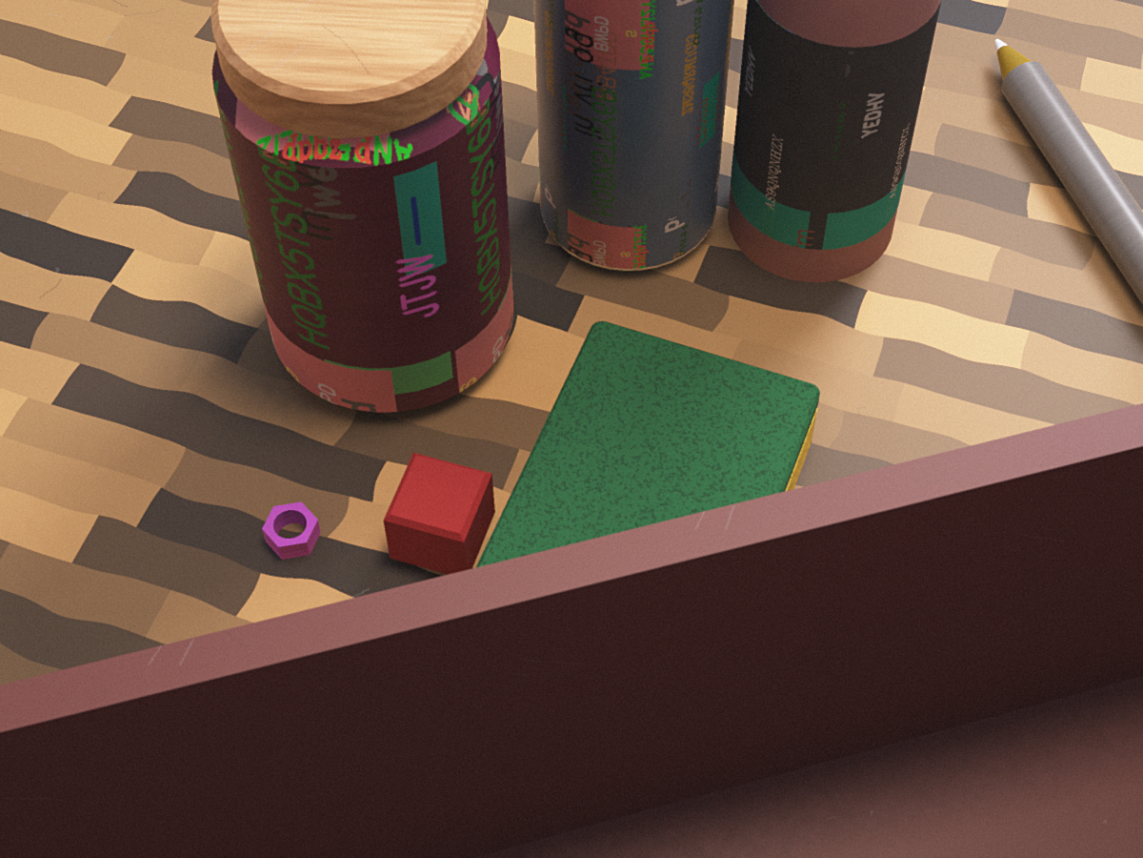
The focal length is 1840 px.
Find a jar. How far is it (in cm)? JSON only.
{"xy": [371, 190], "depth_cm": 43.4}
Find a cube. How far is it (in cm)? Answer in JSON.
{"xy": [439, 515], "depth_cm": 47.1}
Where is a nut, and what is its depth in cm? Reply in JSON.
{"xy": [285, 519], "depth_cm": 49.3}
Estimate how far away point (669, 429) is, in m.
0.482
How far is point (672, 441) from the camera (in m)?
0.480
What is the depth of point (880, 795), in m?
0.447
